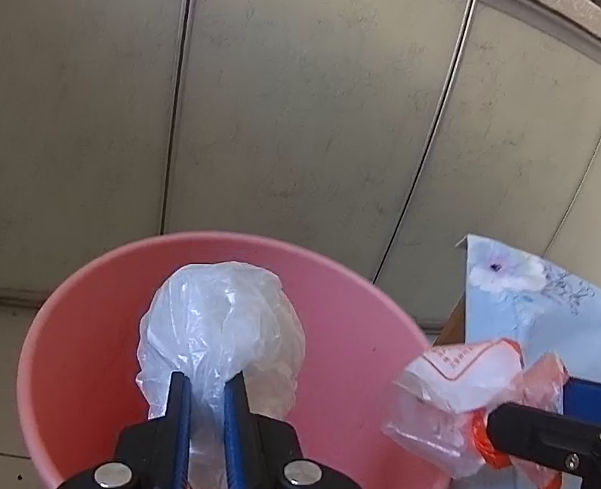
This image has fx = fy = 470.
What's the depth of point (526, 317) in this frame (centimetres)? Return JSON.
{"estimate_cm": 32.0}

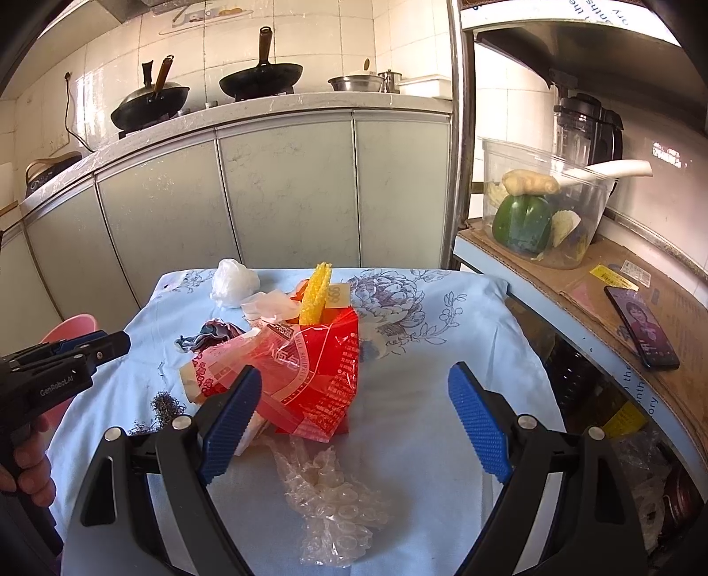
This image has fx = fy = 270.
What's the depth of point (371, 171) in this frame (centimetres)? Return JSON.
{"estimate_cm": 80.5}

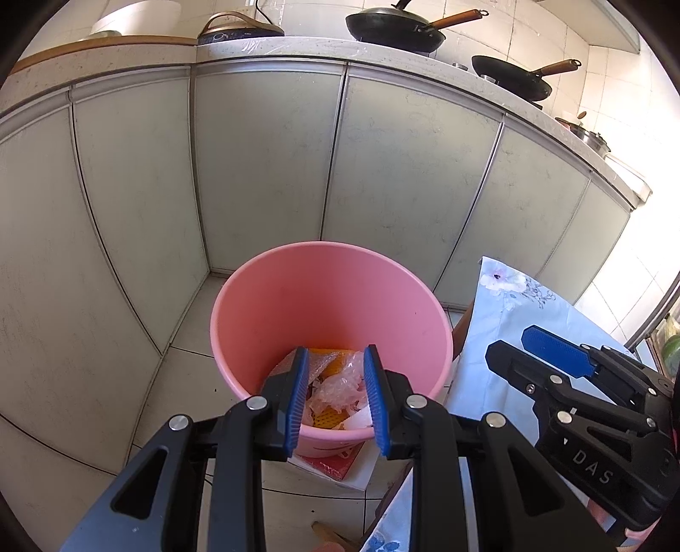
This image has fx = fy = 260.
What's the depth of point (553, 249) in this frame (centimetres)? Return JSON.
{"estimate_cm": 68.1}

